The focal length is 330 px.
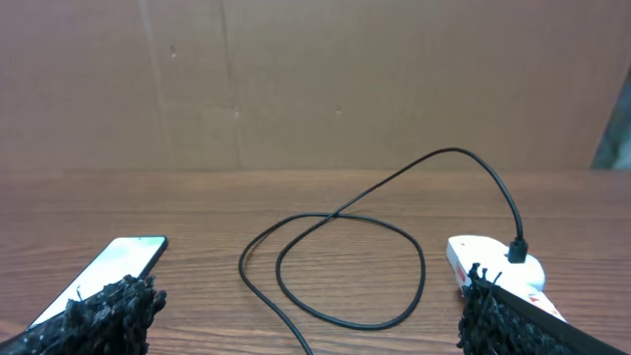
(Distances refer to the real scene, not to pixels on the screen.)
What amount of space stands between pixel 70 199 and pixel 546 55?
848mm

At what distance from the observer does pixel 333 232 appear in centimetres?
45.0

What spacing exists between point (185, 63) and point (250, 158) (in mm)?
210

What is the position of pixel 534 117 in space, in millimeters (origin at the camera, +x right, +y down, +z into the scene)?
(392, -107, 583)

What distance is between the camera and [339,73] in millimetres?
573

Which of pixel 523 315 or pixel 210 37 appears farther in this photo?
pixel 210 37

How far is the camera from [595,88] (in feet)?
1.823

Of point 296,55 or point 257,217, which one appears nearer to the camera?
point 257,217

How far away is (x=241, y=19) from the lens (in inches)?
21.50

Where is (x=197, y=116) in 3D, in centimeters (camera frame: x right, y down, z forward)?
(-22.8, -11.7, 62.3)

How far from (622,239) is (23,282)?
2.421ft

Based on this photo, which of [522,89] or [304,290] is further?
[522,89]

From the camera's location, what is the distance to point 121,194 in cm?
57.2

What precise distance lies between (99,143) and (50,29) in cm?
21.7

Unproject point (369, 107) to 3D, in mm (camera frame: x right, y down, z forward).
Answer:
(98, -127, 594)

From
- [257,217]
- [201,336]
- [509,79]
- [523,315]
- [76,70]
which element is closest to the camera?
[523,315]

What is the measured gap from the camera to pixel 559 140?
0.598 metres

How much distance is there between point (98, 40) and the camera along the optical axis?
574 millimetres

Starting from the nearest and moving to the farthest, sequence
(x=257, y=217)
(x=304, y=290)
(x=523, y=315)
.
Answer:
(x=523, y=315)
(x=304, y=290)
(x=257, y=217)

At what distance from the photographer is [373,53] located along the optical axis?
554 millimetres

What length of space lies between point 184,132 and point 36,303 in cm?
37.1

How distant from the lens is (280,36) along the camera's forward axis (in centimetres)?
55.3

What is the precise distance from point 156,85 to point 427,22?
49.2cm
